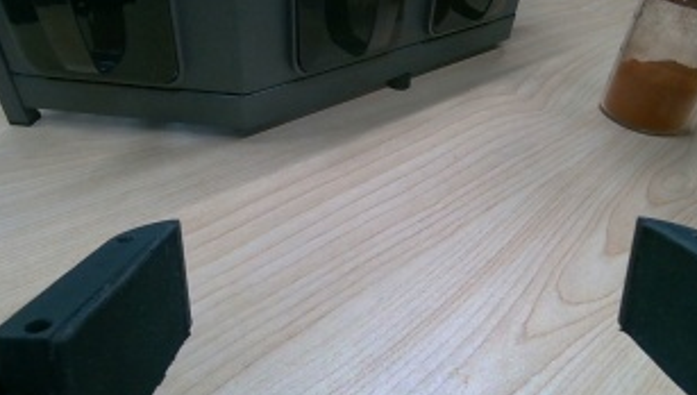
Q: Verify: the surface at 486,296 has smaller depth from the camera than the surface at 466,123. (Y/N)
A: Y
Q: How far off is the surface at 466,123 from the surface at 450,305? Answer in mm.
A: 135 millimetres
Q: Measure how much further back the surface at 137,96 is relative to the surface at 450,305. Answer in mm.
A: 61 millimetres
